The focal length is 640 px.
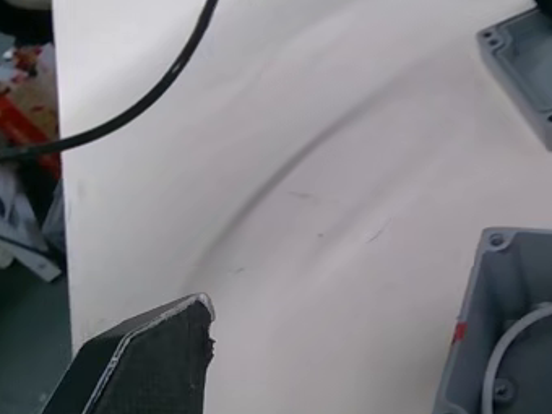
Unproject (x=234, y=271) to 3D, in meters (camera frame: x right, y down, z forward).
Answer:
(-0.016, 0.026, 0.260)

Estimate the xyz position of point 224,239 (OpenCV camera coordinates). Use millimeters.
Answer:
(-20, 14, 274)

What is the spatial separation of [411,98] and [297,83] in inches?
2.49

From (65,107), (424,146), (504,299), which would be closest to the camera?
(504,299)

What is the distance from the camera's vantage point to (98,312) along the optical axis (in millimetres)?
275

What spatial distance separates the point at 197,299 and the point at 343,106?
0.689ft

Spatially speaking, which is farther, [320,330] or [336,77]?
[336,77]

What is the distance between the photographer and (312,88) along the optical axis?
1.043 feet

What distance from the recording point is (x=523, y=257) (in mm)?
179

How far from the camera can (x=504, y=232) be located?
6.87 inches

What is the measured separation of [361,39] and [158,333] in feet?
0.883

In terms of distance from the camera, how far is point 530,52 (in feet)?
0.886

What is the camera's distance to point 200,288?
26.1 cm

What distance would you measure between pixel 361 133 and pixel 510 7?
0.103 m

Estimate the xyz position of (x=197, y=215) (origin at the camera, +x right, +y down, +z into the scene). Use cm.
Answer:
(-3.4, 0.4, 29.0)

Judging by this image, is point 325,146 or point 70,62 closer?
point 325,146

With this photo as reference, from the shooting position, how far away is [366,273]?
234 mm

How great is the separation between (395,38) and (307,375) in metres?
0.184

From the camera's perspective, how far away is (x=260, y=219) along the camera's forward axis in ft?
0.896

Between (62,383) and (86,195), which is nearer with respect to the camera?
(62,383)

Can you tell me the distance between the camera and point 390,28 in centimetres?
32.7

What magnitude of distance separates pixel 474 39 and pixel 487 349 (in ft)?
0.577

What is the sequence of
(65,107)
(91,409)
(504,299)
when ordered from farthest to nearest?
(65,107), (504,299), (91,409)
